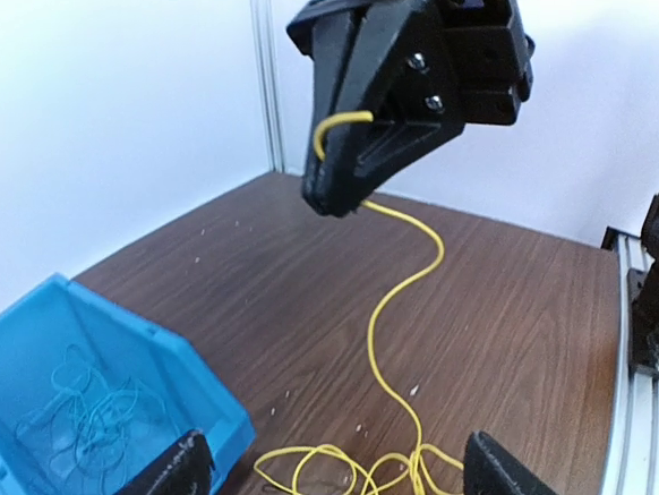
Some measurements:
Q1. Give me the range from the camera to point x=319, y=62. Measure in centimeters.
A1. 13.5 centimeters

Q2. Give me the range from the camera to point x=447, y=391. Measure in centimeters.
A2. 31.1 centimeters

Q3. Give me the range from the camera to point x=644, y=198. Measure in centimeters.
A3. 45.8 centimeters

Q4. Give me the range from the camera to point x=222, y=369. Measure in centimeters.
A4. 35.1 centimeters

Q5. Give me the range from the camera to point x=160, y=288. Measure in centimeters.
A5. 47.7 centimeters

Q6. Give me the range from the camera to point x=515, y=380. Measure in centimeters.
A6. 30.9 centimeters

